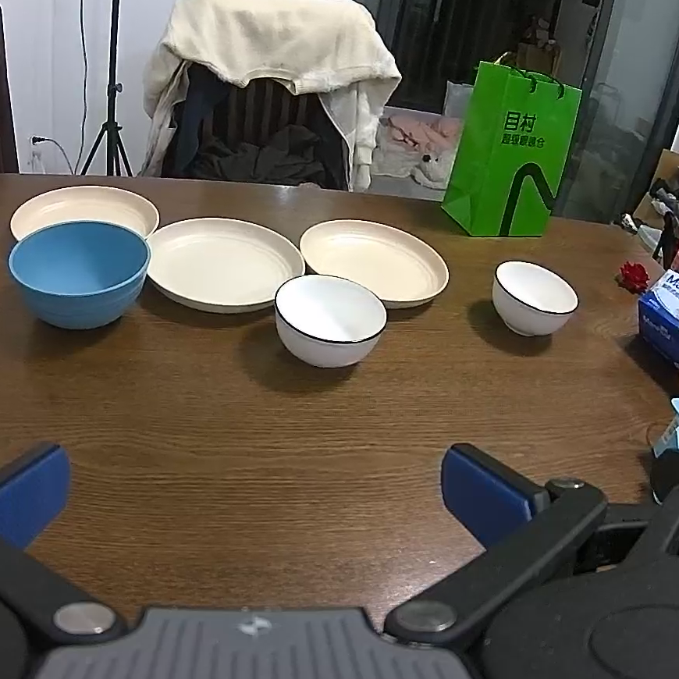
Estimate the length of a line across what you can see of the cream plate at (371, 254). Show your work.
True span ≈ 19.3 cm
Edge pixels: (310, 228), (441, 290)
Span in pixels = sqrt((441 - 310)^2 + (290 - 228)^2) = 145 px
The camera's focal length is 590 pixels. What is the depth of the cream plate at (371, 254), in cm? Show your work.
Distance = focal length * true span / span in pixels = 590 * 19.3 / 145 = 78.5 cm
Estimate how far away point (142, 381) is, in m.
0.543
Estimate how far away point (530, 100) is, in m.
0.783
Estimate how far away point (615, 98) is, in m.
2.336
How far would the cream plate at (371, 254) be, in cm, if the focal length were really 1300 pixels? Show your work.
Distance = focal length * true span / span in pixels = 1300 * 19.3 / 145 = 173.0 cm
